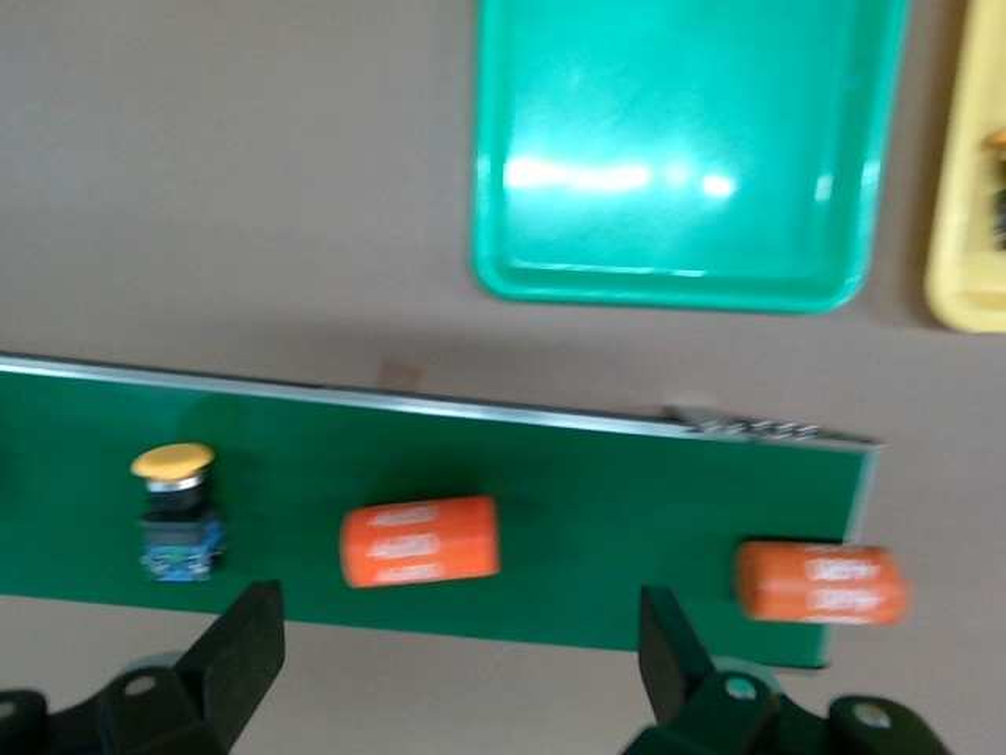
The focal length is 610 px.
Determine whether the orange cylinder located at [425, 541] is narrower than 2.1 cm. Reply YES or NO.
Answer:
NO
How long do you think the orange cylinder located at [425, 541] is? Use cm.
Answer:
Around 8.9 cm
